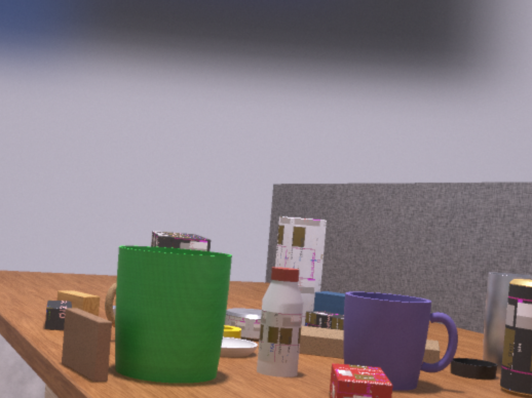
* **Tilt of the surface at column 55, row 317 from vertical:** 0 degrees
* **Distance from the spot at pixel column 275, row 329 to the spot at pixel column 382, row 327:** 11 centimeters
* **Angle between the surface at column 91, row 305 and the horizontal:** 90 degrees
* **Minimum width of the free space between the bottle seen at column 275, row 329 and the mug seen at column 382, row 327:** 4 centimeters
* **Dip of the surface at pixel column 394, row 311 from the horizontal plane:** 89 degrees
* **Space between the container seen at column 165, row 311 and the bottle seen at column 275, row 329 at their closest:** 5 centimeters
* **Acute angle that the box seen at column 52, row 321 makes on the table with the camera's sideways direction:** 76 degrees
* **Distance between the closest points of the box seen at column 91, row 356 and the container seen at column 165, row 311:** 2 centimeters
